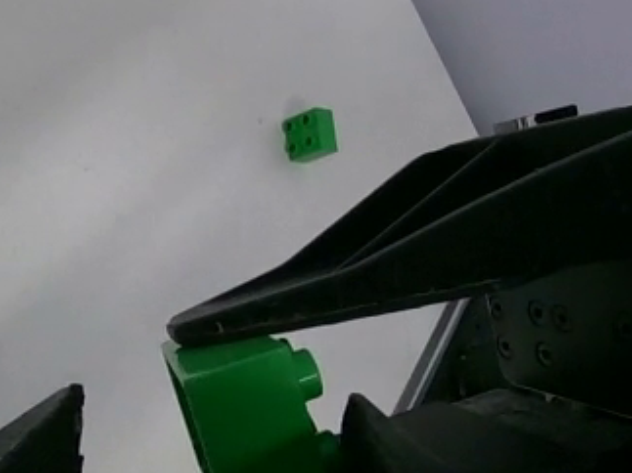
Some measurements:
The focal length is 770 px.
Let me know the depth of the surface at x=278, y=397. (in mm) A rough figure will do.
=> About 127 mm from the camera.
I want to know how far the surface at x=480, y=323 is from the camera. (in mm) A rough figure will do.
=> The depth is 727 mm.
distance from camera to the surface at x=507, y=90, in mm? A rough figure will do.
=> I'd say 826 mm.
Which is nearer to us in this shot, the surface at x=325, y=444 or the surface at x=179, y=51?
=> The surface at x=325, y=444 is closer to the camera.
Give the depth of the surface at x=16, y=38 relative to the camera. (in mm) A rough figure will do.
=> It's about 415 mm away.
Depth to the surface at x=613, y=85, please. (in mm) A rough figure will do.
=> Somewhere near 780 mm.
